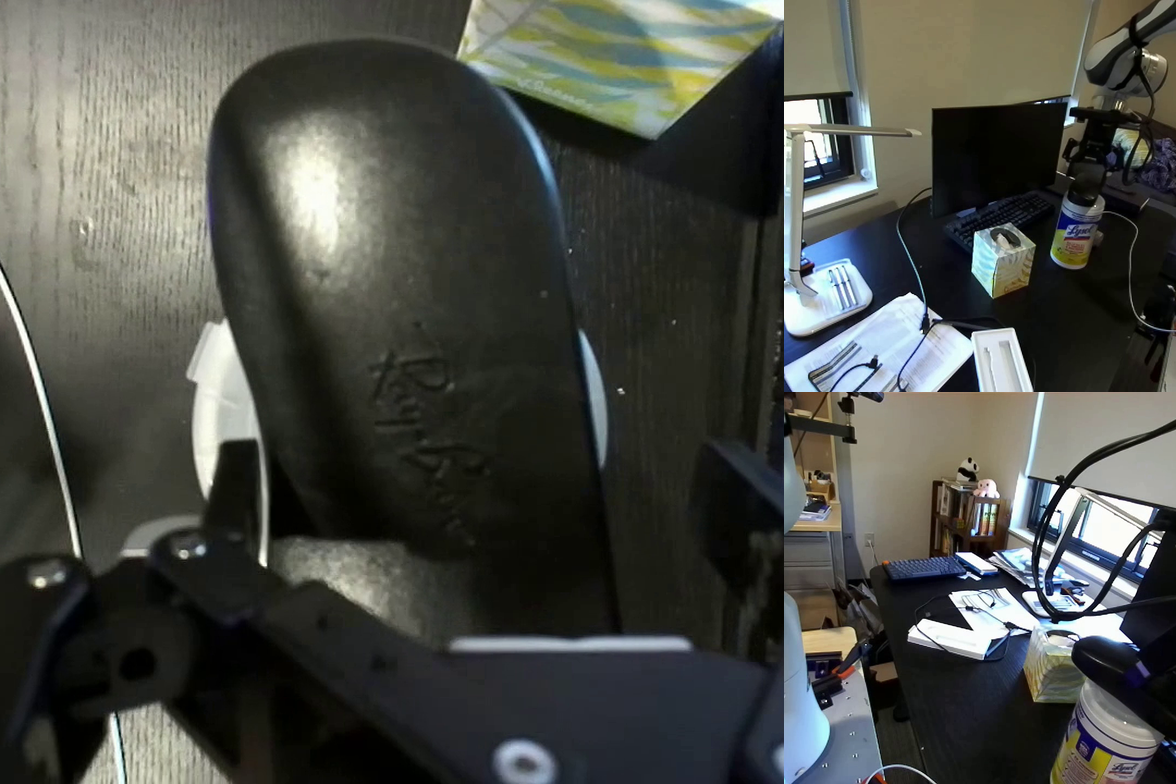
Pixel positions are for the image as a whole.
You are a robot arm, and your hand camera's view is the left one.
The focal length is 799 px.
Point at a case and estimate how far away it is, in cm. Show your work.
Pixel: (392, 260)
Edges: (249, 374), (576, 319)
Span in pixels = √((576 − 249)² + (374 − 319)²) = 332 px
Physical span ≈ 6.1 cm
Distance from the camera = focal length × physical span / span in pixels = 799 × 6.1 / 332 = 14.7 cm
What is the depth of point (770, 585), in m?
0.134
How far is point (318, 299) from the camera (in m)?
0.144
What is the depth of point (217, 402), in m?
0.207
